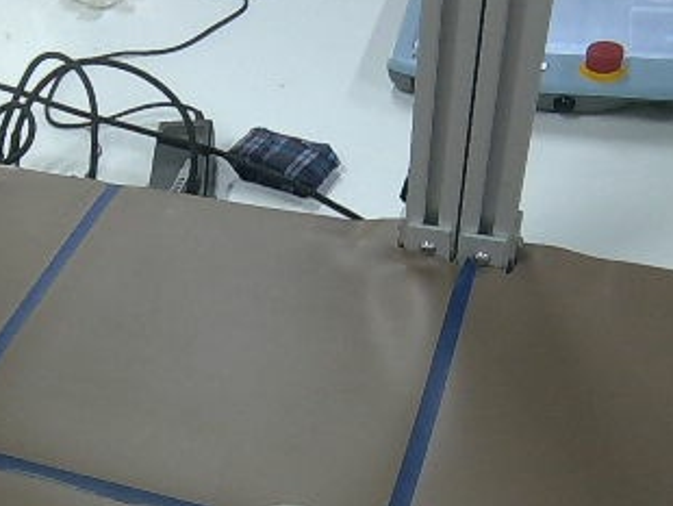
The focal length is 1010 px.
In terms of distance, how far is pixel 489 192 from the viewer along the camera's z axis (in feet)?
1.912

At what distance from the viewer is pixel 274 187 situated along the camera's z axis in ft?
2.594

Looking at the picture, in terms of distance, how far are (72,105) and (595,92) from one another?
17.13 inches

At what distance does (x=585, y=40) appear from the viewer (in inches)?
35.55

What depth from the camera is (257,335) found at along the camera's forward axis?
0.571 meters

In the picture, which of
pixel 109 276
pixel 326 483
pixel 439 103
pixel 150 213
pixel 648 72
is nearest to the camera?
pixel 326 483

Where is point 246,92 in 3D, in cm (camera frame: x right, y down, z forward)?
(-8.1, -14.2, 90.8)

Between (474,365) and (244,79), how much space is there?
45.9cm

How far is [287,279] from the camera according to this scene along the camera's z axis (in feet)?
1.994

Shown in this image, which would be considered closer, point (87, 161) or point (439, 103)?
point (439, 103)

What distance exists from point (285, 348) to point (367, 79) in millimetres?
416

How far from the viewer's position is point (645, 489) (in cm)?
49.3

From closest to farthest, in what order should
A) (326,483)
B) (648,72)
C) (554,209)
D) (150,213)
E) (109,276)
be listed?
(326,483) < (109,276) < (150,213) < (554,209) < (648,72)

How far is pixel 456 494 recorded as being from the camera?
0.489 m

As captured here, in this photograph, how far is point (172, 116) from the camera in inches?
34.13

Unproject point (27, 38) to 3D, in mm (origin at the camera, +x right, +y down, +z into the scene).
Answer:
(-307, -215, 995)

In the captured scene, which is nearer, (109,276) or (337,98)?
(109,276)

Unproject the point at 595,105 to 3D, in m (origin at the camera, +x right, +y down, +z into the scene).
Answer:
(0.205, -0.117, 0.857)

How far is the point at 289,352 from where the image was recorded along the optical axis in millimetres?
560

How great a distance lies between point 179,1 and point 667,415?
2.297 ft

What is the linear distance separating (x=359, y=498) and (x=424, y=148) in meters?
0.198

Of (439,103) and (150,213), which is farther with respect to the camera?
(150,213)

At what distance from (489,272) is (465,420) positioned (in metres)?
0.115
